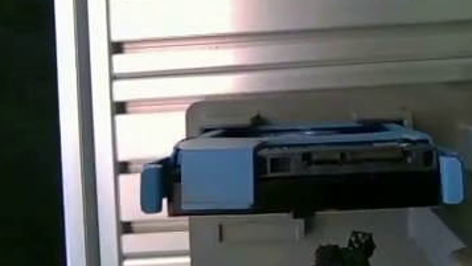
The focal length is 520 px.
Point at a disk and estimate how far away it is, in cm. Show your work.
Position in the image: (311, 168)
Endpoints: (140, 178), (461, 164)
Size in pixels = √((461 - 140)² + (178 - 164)²) = 321 px
True size ≈ 11.2 cm
Distance from the camera = focal length × true size / size in pixels = 520 × 11.2 / 321 = 18.1 cm
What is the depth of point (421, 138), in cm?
22.1
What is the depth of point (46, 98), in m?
1.174
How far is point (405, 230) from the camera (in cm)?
33.7
